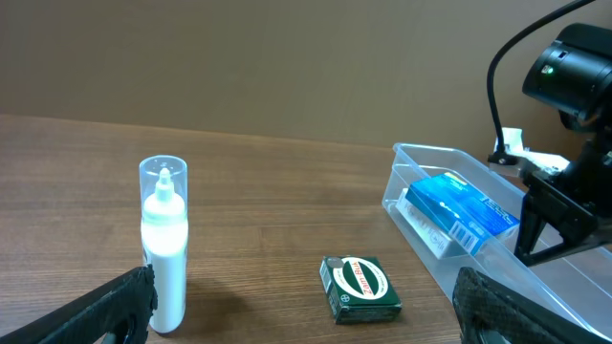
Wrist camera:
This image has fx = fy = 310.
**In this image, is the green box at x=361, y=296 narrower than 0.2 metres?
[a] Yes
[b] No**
a

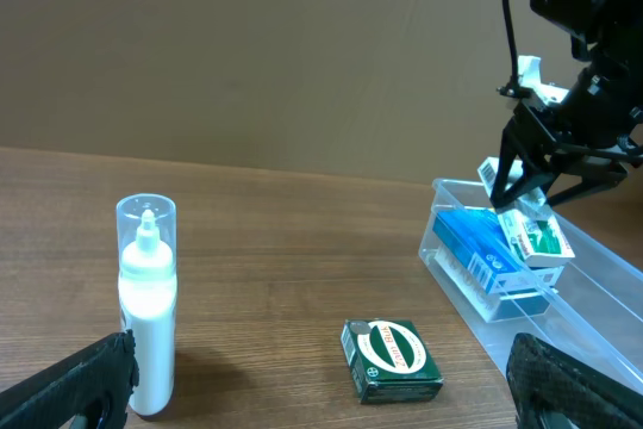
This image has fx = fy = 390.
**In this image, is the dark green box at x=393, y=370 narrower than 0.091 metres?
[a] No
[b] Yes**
b

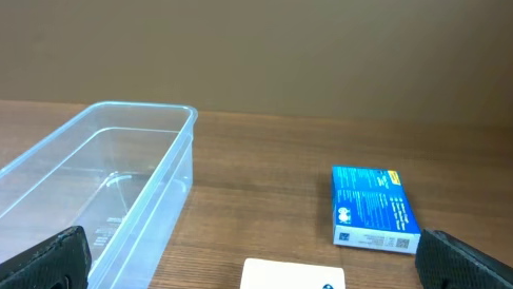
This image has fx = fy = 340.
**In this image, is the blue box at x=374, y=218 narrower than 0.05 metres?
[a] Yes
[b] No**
b

